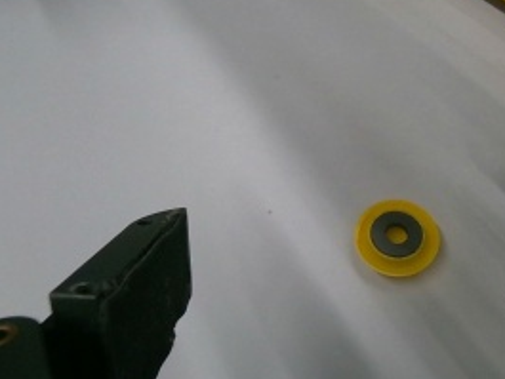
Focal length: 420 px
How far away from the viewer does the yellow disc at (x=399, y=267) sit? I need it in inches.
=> about 5.6 inches
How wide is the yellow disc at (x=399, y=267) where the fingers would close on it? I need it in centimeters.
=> about 2.9 centimeters
